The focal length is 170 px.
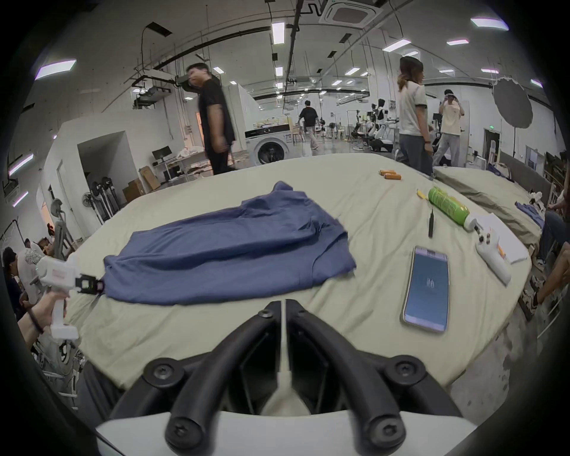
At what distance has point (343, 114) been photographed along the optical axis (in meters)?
6.752

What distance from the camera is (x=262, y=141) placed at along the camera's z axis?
77.06 inches

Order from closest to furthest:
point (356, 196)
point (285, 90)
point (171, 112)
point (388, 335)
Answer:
point (388, 335)
point (356, 196)
point (171, 112)
point (285, 90)

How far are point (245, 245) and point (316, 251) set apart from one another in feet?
0.446

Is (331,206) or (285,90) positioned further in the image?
(285,90)

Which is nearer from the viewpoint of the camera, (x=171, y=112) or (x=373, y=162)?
(x=373, y=162)

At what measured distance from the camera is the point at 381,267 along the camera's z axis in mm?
245

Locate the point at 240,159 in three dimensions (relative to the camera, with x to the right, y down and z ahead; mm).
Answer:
(-1536, -2346, 5341)

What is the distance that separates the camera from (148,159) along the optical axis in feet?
14.099

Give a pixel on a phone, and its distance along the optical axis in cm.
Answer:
(427, 287), 18.1 cm

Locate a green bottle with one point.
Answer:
[449,207]

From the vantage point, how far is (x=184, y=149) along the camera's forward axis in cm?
196.4

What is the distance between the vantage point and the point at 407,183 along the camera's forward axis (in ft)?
1.690

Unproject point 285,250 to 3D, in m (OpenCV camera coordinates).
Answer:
(0.000, 0.040, 0.310)

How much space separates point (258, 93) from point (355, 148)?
19.319 ft

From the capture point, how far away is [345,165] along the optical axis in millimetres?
793

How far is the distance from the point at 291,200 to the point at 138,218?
31.49 inches

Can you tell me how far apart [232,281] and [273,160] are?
214.8 cm

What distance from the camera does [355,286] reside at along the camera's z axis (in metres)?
0.227
